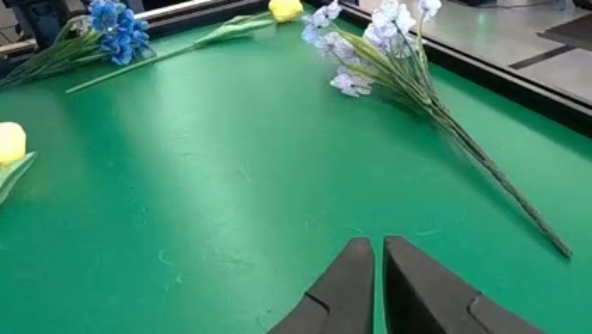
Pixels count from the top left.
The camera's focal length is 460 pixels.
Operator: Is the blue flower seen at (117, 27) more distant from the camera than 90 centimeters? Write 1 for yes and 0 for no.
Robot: 0
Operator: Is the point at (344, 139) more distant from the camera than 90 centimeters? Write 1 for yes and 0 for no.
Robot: 0
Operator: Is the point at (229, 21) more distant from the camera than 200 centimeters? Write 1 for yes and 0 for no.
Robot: 0
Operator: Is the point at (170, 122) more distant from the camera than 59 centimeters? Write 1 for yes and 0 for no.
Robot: 0
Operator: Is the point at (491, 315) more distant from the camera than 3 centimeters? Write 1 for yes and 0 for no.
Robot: 1
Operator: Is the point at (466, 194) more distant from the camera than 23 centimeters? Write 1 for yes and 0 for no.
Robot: 1
